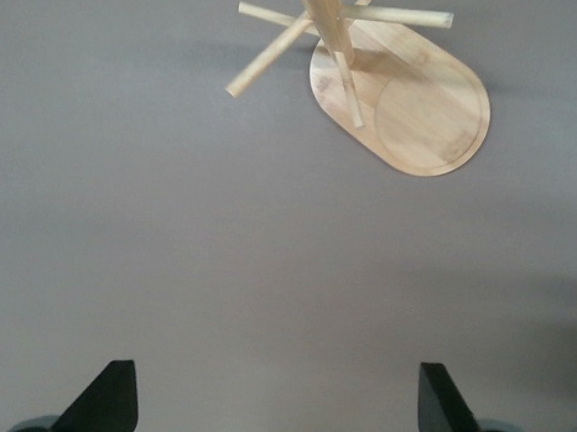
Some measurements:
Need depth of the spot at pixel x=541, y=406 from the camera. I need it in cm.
57.8 centimeters
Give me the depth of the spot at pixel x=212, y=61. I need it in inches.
22.9 inches
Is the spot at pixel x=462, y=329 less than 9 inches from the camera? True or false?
false
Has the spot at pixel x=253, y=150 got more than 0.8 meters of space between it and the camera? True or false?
false
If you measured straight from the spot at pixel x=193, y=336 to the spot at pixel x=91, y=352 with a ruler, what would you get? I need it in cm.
15.1 centimeters
